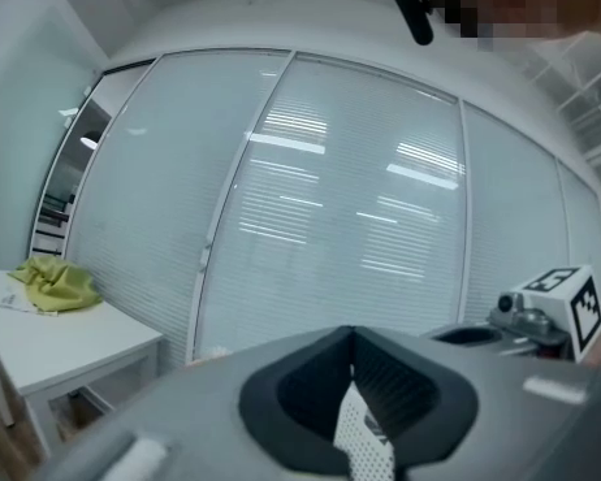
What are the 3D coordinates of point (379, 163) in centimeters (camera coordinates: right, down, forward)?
(36.8, -37.6, 84.4)

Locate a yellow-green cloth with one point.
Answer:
(48,282)

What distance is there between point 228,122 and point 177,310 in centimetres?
92.9

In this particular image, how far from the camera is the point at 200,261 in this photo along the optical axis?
824 millimetres

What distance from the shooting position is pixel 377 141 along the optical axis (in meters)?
0.861

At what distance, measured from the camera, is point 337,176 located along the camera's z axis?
849 mm

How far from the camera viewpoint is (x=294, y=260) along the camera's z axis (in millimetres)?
813

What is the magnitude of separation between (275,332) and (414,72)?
1.725m

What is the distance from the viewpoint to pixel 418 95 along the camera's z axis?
35.09 inches

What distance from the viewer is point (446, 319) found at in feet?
2.349

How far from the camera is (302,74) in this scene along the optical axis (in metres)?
0.965

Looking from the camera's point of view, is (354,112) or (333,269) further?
(354,112)

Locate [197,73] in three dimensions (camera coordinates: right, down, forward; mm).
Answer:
(-742, -1082, 1020)

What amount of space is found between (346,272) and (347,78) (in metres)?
1.125

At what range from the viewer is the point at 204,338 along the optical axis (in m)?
0.793

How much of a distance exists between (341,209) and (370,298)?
15.77 inches

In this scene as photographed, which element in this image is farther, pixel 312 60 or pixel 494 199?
pixel 312 60
